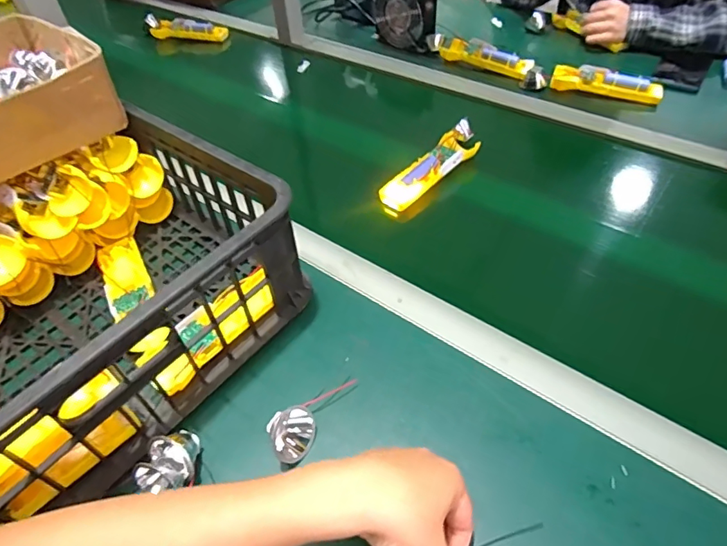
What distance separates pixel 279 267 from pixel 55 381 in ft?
0.665

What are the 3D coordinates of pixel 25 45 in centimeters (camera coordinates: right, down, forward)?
(-41.8, -28.1, 59.3)

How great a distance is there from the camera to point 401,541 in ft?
0.946

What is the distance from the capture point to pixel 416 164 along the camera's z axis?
2.098 ft

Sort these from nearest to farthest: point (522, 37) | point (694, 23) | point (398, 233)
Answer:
1. point (694, 23)
2. point (522, 37)
3. point (398, 233)

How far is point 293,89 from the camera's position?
3.728 feet

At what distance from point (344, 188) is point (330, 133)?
0.155 m

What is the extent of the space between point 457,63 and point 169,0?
803 millimetres

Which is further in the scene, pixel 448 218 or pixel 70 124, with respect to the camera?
pixel 448 218

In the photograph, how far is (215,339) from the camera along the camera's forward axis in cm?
45.1

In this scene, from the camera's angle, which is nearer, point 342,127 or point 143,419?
point 143,419

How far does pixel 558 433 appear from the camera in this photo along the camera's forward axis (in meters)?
0.406

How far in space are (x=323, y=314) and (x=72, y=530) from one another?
0.282 m

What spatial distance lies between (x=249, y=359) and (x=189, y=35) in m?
0.846

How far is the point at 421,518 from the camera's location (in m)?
0.294

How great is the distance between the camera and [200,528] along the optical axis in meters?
0.271

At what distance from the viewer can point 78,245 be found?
0.535 m

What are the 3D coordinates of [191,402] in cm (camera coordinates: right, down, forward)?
(-15.5, 11.7, 44.0)

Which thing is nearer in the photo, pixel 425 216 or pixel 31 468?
pixel 31 468

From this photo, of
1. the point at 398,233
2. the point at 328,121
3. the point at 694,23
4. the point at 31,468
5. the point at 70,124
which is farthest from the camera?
the point at 398,233

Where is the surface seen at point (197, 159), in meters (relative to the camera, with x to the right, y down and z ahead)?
(-0.174, -0.119, 0.506)

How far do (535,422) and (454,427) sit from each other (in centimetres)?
6.8

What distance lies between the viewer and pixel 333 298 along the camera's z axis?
513 millimetres
